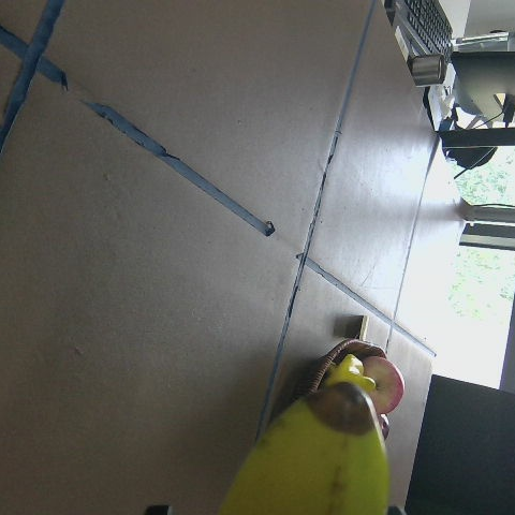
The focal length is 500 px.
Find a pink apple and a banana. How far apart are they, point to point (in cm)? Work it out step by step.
Pink apple: at (387, 392), depth ~ 72.1 cm
Banana: at (319, 460), depth ~ 15.0 cm
Difference across the image ~ 23.0 cm
Depth difference = 72.1 - 15.0 = 57.1 cm
Distance = sqrt(difference across the image**2 + depth difference**2) = sqrt(23.0**2 + 57.1**2) = 61.6 cm
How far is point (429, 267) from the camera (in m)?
1.111
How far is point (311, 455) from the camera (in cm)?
15.2
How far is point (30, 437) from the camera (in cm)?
33.1
